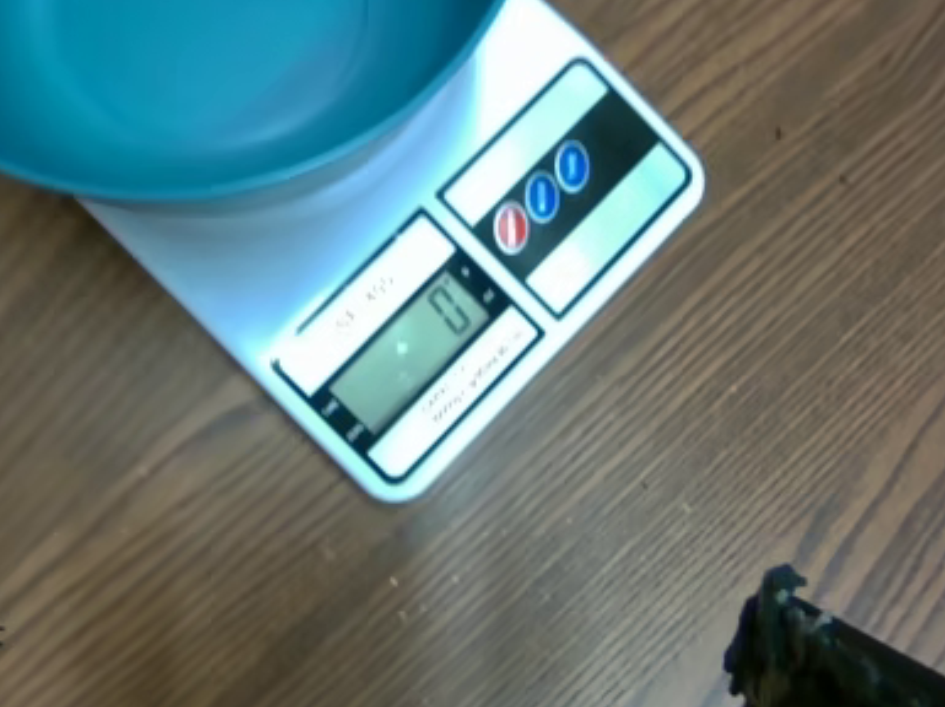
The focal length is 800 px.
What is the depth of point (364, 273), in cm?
24.5
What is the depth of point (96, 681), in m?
0.247
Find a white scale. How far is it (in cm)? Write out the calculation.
Pixel: (393, 293)
Endpoints: (240, 361), (576, 30)
Size in the image = √((576 − 240)² + (361 − 30)²) = 472 px
Actual size ≈ 15.1 cm
Distance from the camera = focal length × actual size ÷ size in the image = 800 × 15.1 ÷ 472 = 25.6 cm
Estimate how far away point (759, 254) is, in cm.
27.1
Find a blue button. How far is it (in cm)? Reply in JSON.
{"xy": [573, 165], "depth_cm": 25.4}
